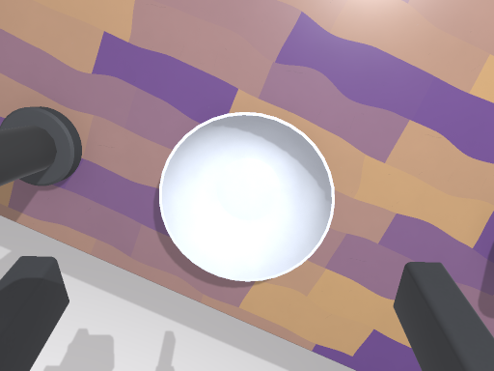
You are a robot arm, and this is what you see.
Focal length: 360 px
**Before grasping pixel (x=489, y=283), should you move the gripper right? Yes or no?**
Yes

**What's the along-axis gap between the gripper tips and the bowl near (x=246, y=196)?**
Only counting the approach direction, the bowl near (x=246, y=196) is forward of the fingertip plane by 10.9 inches.

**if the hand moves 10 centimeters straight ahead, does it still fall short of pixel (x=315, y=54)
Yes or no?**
Yes

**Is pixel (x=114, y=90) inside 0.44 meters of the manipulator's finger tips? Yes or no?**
Yes

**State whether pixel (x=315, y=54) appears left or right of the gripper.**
With respect to the fingers, pixel (x=315, y=54) is located on the right.

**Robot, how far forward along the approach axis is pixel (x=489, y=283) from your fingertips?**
The remaining forward travel before the fingers are even with pixel (x=489, y=283) is 9.5 inches.

